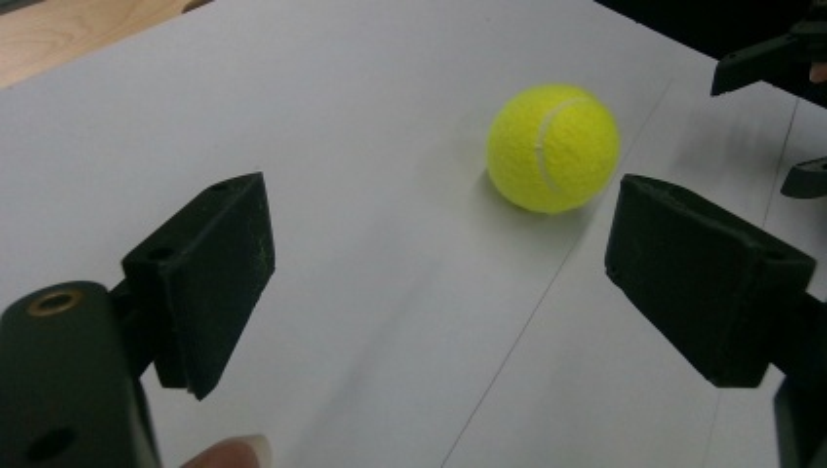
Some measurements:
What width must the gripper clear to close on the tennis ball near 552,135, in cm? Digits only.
6.1

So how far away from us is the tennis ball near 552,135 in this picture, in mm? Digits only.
194

